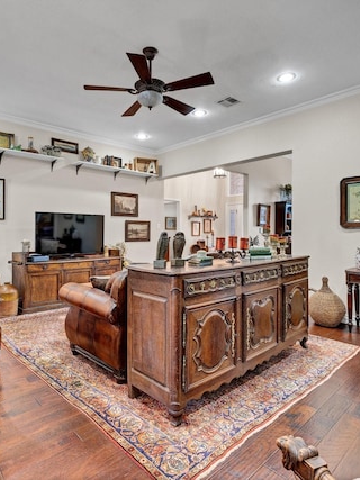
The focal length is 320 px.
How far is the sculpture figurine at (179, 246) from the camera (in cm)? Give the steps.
Opposite edges: (179, 231), (179, 258)
True size ≈ 20.0 cm
Size in pixels = 258 - 231 = 27 px
Distance = focal length × true size / size in pixels = 320 × 20.0 / 27 = 237.0 cm
